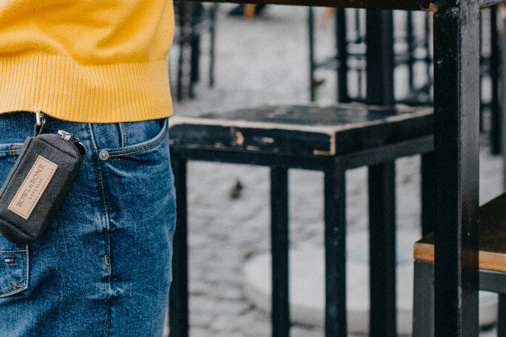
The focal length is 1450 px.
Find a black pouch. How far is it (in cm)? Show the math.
Location: (37, 185)
Edges: (7, 238), (66, 132)
Size in the image = sqrt((66 - 7)^2 + (238 - 132)^2) = 121 px
Physical size: about 15.0 cm
Distance = focal length * physical size / size in the image = 1450 * 15.0 / 121 = 179.8 cm
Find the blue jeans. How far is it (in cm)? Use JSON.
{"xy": [82, 236], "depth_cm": 183.5}
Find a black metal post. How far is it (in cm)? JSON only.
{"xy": [457, 163], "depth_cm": 198.7}
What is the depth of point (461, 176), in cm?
199.6
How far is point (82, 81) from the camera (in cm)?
182.6
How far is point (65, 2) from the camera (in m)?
1.803
